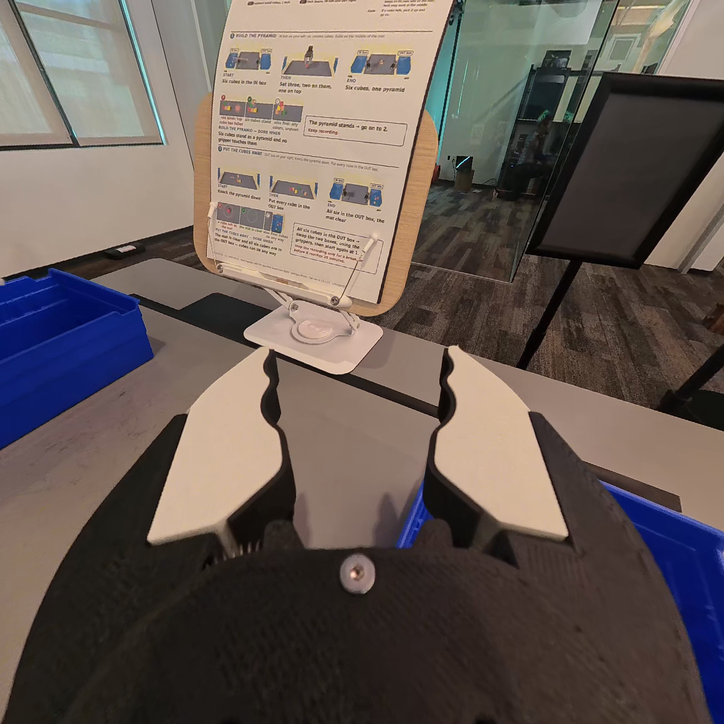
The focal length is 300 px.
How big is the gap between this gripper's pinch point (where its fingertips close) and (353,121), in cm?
33.3

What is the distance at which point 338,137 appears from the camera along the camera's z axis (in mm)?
355

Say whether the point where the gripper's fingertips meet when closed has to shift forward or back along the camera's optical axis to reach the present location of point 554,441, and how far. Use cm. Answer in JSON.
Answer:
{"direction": "back", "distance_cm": 6.6}

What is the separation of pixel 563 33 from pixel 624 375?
186.10 inches

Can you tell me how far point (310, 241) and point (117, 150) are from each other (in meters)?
3.190

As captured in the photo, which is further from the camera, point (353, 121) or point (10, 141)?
point (10, 141)

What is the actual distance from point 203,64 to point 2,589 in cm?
353.6

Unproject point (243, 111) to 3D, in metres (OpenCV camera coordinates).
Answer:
(-0.152, -0.321, 0.389)

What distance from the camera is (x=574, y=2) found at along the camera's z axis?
138.57 inches

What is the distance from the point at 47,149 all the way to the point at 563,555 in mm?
3372

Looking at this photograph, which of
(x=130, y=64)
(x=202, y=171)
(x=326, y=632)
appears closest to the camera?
(x=326, y=632)

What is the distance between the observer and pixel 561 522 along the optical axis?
6.2 centimetres

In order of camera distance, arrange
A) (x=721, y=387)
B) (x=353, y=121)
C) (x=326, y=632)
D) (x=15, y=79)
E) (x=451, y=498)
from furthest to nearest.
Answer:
(x=15, y=79)
(x=721, y=387)
(x=353, y=121)
(x=451, y=498)
(x=326, y=632)

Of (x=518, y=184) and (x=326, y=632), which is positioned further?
(x=518, y=184)

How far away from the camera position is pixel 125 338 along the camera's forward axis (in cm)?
43.6

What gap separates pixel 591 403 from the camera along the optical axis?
469 mm

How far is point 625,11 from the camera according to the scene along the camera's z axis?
2926 millimetres

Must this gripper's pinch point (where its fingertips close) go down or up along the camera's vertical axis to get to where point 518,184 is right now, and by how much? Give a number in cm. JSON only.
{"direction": "up", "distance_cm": 125.4}

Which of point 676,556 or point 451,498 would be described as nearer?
point 451,498

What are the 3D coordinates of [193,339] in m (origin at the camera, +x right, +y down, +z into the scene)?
(-0.300, -0.040, 0.539)

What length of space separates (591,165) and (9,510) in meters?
0.993

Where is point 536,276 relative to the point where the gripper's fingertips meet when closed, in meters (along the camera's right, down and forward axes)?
(1.569, -0.761, 2.585)

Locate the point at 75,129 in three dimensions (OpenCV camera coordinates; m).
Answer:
(-2.099, -1.707, 2.226)

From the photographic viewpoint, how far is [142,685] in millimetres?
39

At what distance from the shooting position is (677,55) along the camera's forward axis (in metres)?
2.318

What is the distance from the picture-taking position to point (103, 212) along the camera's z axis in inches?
98.00

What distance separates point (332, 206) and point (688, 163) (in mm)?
681
